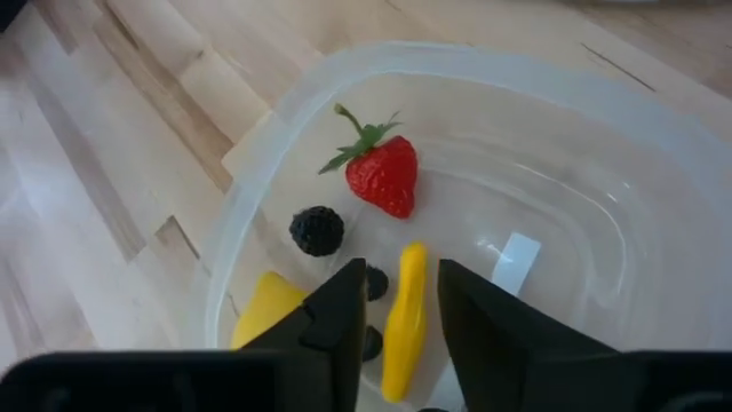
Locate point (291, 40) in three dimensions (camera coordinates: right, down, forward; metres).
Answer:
(-0.043, -0.093, 0.203)

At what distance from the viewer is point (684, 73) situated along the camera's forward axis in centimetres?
14.6

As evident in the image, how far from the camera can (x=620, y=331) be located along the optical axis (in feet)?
0.465

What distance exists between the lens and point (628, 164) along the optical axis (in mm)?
144

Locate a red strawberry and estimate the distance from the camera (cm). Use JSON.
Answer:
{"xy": [383, 173], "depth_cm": 14.4}

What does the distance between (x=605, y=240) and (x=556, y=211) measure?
0.071ft

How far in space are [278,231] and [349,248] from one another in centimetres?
3.7

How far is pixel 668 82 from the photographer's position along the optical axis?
0.480 feet

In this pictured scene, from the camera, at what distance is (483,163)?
0.159m

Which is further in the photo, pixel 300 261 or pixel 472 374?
pixel 300 261

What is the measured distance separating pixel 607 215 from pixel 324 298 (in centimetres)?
12.6

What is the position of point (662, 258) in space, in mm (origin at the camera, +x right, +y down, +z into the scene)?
(112, 19, 139)

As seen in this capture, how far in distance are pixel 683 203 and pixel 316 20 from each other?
0.187 meters

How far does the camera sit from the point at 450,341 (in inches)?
3.64

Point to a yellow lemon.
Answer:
[265,309]

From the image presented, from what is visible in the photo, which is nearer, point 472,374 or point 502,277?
point 472,374

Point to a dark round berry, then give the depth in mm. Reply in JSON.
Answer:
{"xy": [317, 230], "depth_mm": 153}

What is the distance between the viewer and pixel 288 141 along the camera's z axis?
19.1cm

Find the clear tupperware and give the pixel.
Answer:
(641, 196)

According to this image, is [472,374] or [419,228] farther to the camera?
[419,228]

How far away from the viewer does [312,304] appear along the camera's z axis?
74mm
